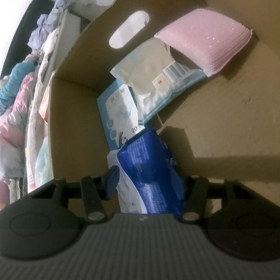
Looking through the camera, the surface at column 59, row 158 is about 6.4in away.
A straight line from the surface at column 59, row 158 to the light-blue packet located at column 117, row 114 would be 4.1in long.
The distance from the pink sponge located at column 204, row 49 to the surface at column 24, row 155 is 32.6in.
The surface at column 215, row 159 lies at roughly 6.1in from the camera.
